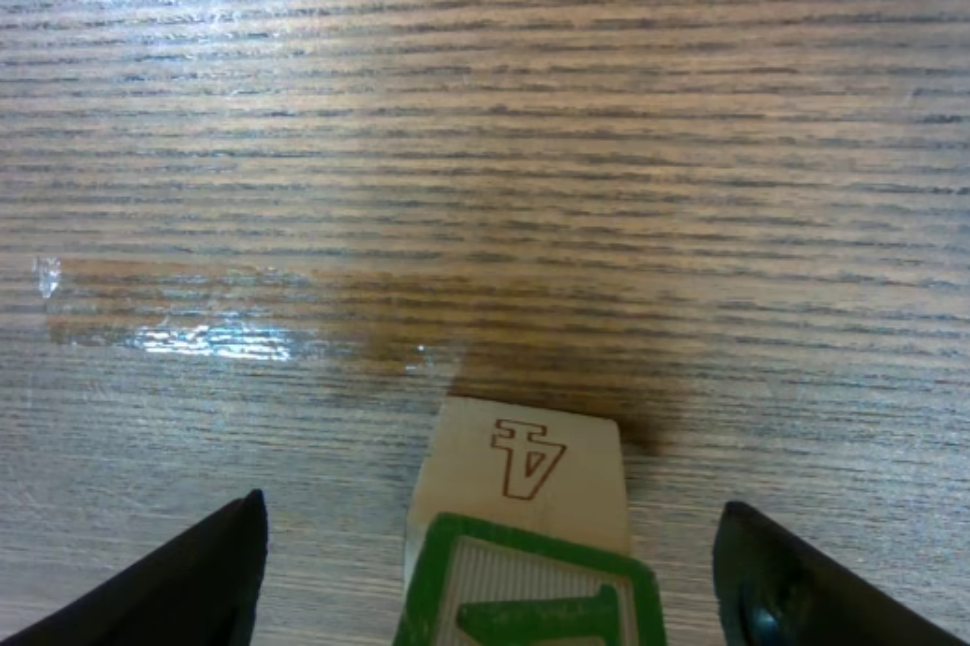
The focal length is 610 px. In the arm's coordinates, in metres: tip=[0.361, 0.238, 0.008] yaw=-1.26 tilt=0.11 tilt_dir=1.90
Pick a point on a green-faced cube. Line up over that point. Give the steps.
Green-faced cube: at (515, 588)
Going straight down, the gripper lands at: (501, 453)
Offset right in the image ≈ 0.005 m
Offset up in the image ≈ 0.007 m, ignoring height (the point only appears below the landing spot because of the viewpoint)
Image right, in the arm's axes = (cos(yaw), sin(yaw)) = (cos(-1.26), sin(-1.26)) = (0.306, -0.952)
Image up, in the arm's axes = (-sin(yaw), cos(yaw)) = (0.952, 0.306)
Move = offset right × image right + offset up × image up = 0.005 × (0.306, -0.952) + 0.007 × (0.952, 0.306) = (0.008, -0.003) m
New position = tip + move = (0.361, 0.238) + (0.008, -0.003) = (0.369, 0.235) m
Length of the move = √(0.008² + (-0.003)²) = 0.009 m
Lined up before the move (within 0.02 m)? 0.009 < 0.02, so yes
